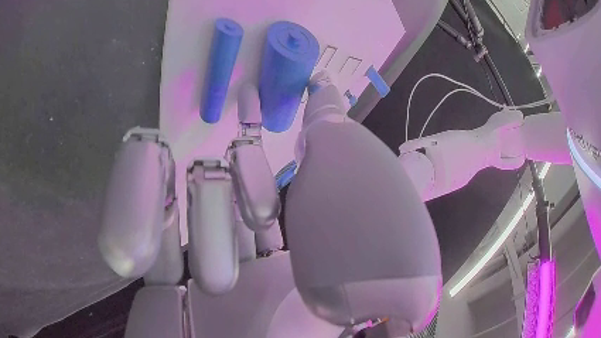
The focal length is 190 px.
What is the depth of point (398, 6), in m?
0.211
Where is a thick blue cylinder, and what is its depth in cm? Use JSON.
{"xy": [287, 77], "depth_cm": 10.7}
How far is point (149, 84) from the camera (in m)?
0.085
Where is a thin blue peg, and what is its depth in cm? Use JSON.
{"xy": [219, 67], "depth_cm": 8.7}
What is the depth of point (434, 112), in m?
0.630
